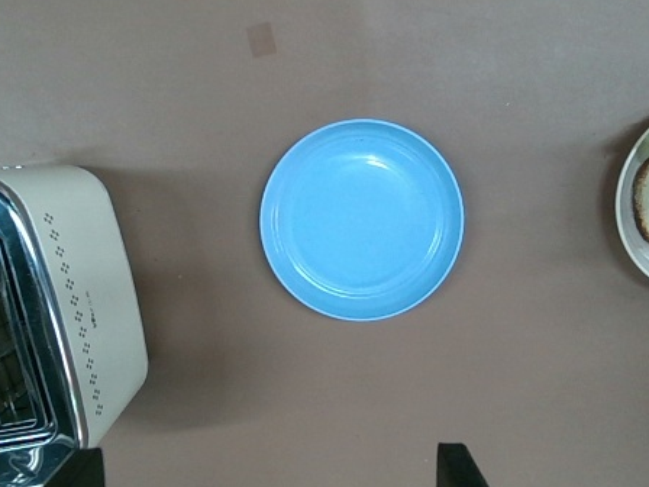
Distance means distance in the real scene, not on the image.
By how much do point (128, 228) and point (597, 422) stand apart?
1.786 ft

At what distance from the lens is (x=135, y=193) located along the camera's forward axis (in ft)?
1.861

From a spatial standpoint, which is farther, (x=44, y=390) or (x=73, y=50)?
(x=73, y=50)

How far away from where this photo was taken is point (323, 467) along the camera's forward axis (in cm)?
62.1

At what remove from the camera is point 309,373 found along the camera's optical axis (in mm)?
602

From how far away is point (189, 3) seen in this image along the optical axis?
0.538m

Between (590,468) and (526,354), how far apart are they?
0.510ft

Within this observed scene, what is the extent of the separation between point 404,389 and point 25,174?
0.422 meters

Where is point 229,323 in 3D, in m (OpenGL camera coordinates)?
(-0.101, -0.085, -0.592)

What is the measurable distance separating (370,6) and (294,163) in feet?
0.547

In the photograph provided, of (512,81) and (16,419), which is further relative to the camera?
(512,81)

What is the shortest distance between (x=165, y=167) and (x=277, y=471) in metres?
0.353

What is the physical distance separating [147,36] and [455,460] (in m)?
0.521

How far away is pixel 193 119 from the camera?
0.556 metres

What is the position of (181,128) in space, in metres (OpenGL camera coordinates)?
(-0.143, 0.115, -0.557)

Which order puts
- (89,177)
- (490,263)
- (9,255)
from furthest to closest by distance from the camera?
1. (490,263)
2. (89,177)
3. (9,255)

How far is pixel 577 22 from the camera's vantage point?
547 mm

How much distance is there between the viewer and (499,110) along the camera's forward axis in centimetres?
55.9

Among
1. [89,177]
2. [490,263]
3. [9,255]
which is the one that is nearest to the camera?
[9,255]

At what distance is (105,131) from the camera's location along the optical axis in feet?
1.826

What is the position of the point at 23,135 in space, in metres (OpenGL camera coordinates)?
(-0.304, 0.109, -0.556)

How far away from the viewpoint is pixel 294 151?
1.787 feet

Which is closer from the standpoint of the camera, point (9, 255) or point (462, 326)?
point (9, 255)
